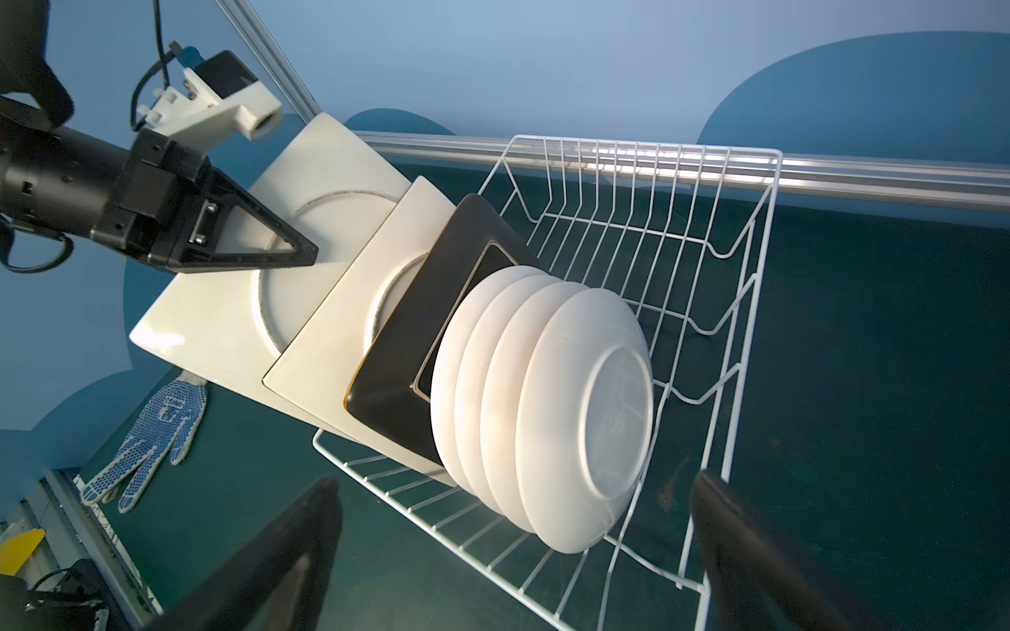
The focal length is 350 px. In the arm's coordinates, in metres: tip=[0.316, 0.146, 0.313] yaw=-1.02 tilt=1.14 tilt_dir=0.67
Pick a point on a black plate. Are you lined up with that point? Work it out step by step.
Black plate: at (478, 246)
Where the gripper would land if lowered vertically: (578, 545)
Error right in the picture ~ -0.051 m
Error up in the picture ~ 0.198 m
Picture right, in the arm's axes = (cos(yaw), sin(yaw)) = (cos(-1.02), sin(-1.02)) = (0.523, -0.852)
Picture up, in the arm's axes = (-sin(yaw), cos(yaw)) = (0.852, 0.523)
Move = error right * picture right + error up * picture up = -0.051 * (0.523, -0.852) + 0.198 * (0.852, 0.523) = (0.142, 0.147) m
Target = tip + move = (0.316, 0.146) + (0.142, 0.147) = (0.458, 0.293) m
Length of the move = sqrt(0.142**2 + 0.147**2) = 0.204 m
Lined up (within 0.02 m)? 0.204 >= 0.02, so no
